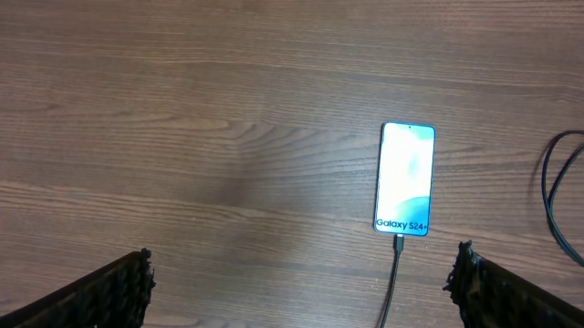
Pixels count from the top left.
<question>From end to end, how long is the phone?
(1) 25.7 centimetres (2) 15.5 centimetres (3) 9.3 centimetres</question>
<answer>2</answer>
<question>how wide would u say the phone is
(1) 15.8 centimetres (2) 7.6 centimetres</question>
<answer>2</answer>
<question>In this picture, how far from the camera is the phone?
(1) 187.7 centimetres (2) 42.2 centimetres (3) 89.0 centimetres (4) 395.9 centimetres</question>
<answer>2</answer>
